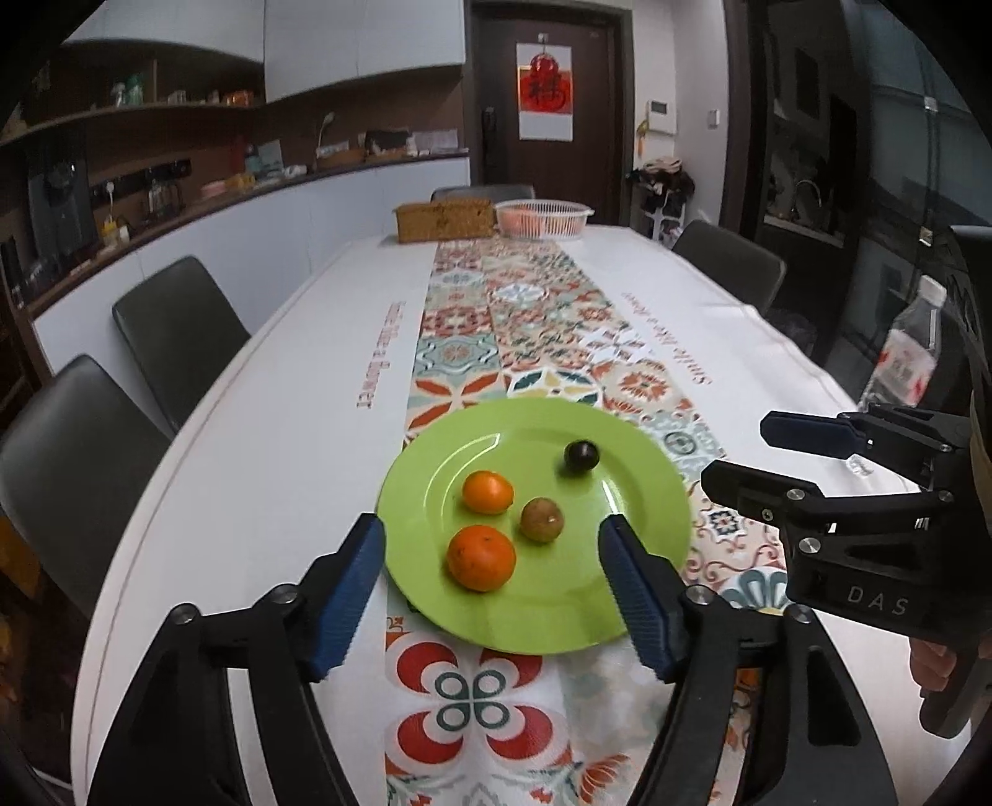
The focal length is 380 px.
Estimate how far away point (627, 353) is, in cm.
43.5
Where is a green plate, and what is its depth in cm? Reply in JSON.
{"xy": [645, 490], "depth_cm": 25.8}
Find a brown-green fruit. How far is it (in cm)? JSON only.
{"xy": [541, 519], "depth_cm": 22.9}
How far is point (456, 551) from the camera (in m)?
0.204
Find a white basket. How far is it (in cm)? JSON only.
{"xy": [544, 219], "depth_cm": 86.8}
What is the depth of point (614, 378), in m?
0.393
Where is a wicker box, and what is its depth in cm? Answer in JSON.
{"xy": [445, 221], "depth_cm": 86.9}
